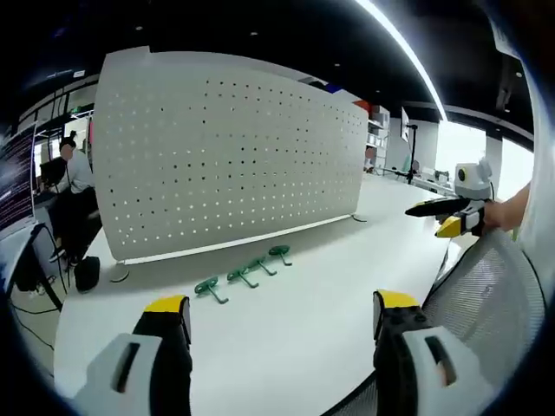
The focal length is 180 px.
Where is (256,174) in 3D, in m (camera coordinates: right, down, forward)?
(-0.049, -0.075, 0.367)

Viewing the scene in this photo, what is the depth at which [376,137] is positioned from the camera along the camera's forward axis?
369.0 centimetres

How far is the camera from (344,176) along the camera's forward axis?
52.3 centimetres

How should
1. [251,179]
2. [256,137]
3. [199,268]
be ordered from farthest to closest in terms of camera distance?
[251,179], [256,137], [199,268]

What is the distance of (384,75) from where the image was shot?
248.9 cm

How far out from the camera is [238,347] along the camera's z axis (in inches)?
6.71

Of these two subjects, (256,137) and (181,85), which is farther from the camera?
(256,137)

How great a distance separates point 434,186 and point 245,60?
12.933 ft

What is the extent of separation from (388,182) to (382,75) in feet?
9.389

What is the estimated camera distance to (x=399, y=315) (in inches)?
2.76

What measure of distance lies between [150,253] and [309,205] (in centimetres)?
39.6

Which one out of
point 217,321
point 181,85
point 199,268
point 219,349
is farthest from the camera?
point 199,268

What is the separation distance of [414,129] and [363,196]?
1.620m

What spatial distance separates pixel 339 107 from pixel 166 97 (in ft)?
1.374

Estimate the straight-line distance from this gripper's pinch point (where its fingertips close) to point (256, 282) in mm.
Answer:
184

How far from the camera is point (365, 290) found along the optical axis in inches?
10.74

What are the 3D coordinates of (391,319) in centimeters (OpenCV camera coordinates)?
(5.7, 5.5, 6.9)

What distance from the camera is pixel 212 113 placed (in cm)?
27.6

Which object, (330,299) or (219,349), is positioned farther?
(330,299)

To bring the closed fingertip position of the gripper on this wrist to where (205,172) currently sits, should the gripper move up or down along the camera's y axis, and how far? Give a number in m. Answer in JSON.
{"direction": "up", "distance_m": 0.120}

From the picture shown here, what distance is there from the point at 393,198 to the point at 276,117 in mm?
890

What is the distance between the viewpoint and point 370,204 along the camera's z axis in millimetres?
769

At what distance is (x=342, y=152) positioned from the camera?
48.3cm

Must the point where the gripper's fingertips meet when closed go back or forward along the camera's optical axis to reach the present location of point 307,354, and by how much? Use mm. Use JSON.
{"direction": "forward", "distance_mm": 42}

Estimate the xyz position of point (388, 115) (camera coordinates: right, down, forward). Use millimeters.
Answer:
(3071, -2704, 3996)

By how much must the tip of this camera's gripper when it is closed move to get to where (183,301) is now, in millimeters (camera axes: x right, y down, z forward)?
(-57, 5, -32)

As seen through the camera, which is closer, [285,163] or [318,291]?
[318,291]
